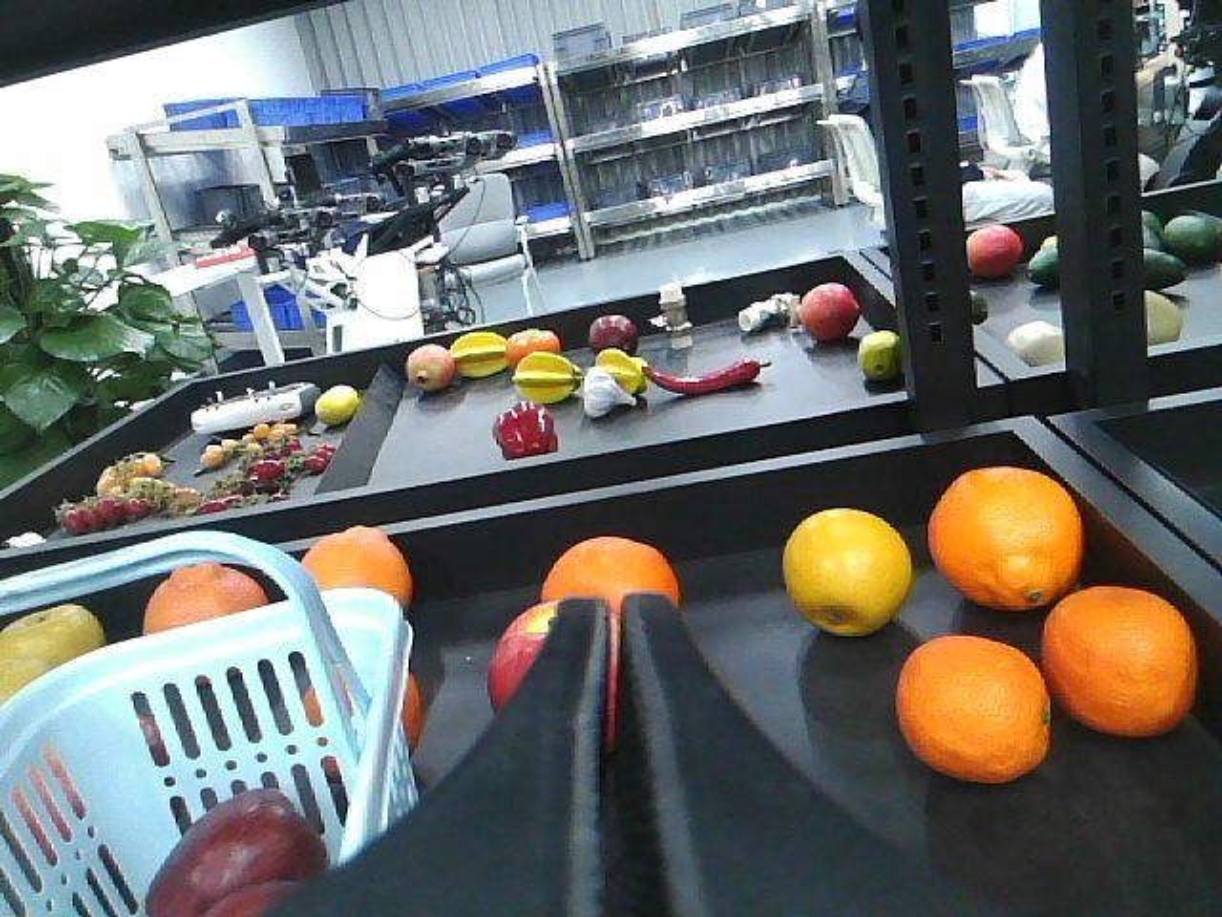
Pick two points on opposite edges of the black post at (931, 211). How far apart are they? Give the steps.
Physical span ~ 5.5 cm
Opposite edges: (886, 216), (960, 208)
Span in the image = sqrt((960 - 886)**2 + (216 - 208)**2) = 74 px
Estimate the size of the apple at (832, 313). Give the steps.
Physical span ~ 8.0 cm
Opposite edges: (809, 290), (851, 332)
Span in the image = sqrt((851 - 809)**2 + (332 - 290)**2) = 59 px
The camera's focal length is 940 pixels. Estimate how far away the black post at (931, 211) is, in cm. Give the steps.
Depth = focal length * physical span / span in the image = 940 * 5.5 / 74 = 69.9 cm
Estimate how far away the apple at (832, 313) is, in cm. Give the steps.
Depth = focal length * physical span / span in the image = 940 * 8.0 / 59 = 127.5 cm
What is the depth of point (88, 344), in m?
2.22
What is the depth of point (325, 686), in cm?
35.9
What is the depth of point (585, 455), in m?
0.90
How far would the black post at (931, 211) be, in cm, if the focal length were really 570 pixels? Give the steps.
Depth = focal length * physical span / span in the image = 570 * 5.5 / 74 = 42.4 cm
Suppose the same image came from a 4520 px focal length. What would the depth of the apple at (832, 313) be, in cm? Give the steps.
Depth = focal length * physical span / span in the image = 4520 * 8.0 / 59 = 612.9 cm
